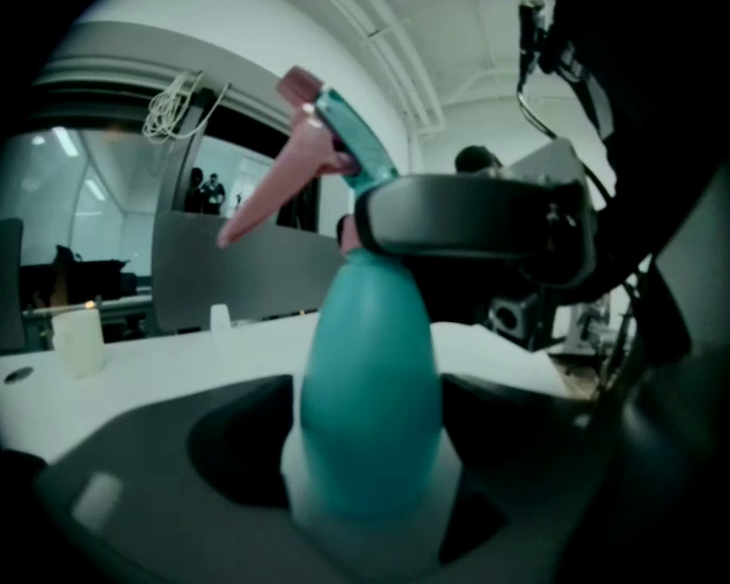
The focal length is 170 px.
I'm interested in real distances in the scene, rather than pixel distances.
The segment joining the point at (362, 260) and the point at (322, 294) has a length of 48.2 cm.
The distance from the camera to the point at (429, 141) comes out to 178.5 cm.
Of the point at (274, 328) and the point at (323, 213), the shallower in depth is the point at (274, 328).
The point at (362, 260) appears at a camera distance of 8.7 cm.
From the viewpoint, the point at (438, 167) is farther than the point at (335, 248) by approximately 120.6 cm.
